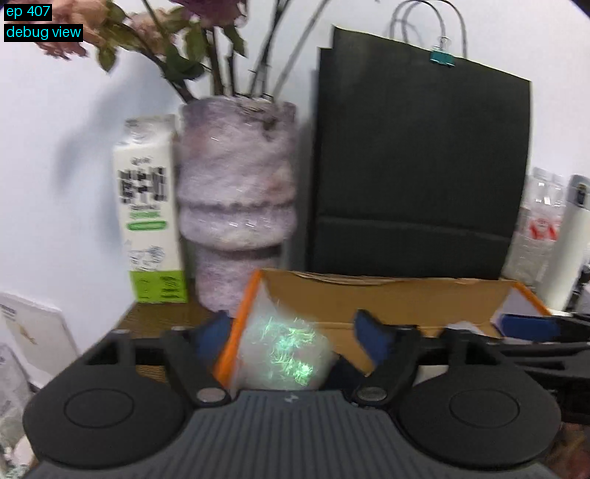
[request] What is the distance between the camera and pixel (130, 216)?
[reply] ~0.280 meters
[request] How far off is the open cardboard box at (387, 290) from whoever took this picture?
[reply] ~0.285 meters
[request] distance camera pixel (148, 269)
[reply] ~0.308 meters
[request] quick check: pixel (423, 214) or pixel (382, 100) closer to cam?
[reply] pixel (382, 100)
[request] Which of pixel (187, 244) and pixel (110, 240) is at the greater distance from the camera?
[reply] pixel (110, 240)
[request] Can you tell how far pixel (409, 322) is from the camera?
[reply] ~0.301 meters
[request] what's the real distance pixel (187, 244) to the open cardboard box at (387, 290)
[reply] ~0.248 meters
